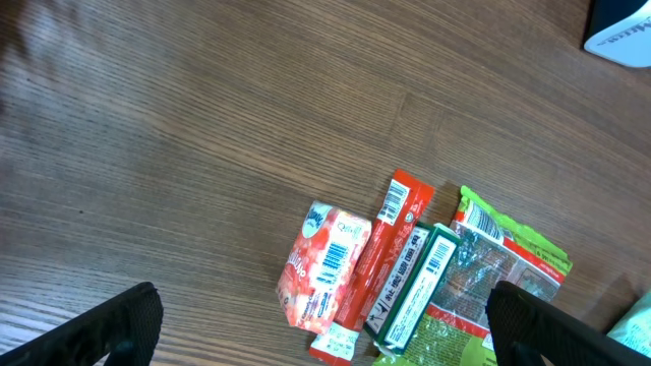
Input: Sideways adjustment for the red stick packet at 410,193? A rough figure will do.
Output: right: 7 centimeters
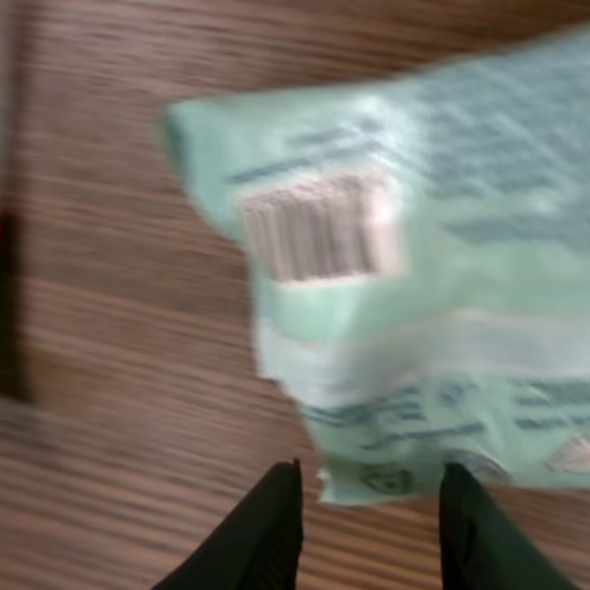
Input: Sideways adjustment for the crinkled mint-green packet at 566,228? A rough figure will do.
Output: right: 3 centimeters
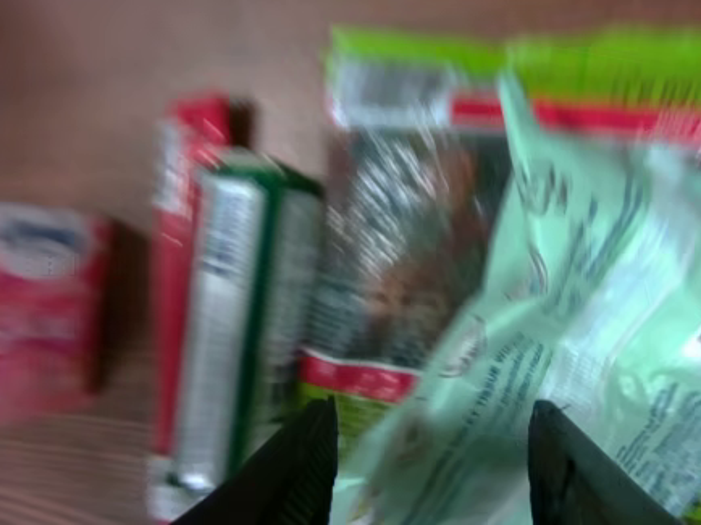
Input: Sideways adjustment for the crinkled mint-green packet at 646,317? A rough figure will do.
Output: right: 4 centimeters
